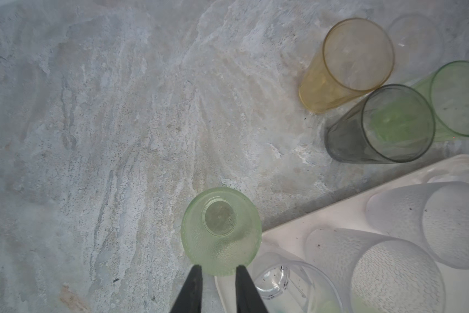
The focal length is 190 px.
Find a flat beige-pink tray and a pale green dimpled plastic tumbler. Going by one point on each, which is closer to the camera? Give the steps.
Flat beige-pink tray: pixel (289, 228), depth ≈ 24.4 cm
Pale green dimpled plastic tumbler: pixel (221, 231), depth ≈ 16.8 cm
Depths: 16.8 < 24.4
Closer to the camera: pale green dimpled plastic tumbler
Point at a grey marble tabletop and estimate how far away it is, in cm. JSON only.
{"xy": [75, 143], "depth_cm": 25.4}
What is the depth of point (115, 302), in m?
0.237
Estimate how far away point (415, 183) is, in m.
0.252
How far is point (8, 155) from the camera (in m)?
0.252
